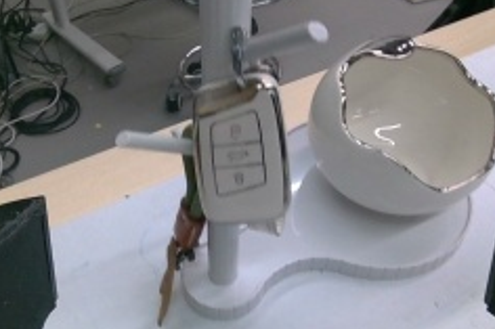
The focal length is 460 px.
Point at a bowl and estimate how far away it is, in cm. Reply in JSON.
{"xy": [407, 128], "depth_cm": 37.1}
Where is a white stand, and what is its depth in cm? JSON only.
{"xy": [225, 9], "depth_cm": 16.3}
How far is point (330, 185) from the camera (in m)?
0.372
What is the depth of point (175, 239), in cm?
28.9
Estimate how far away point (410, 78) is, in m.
0.354
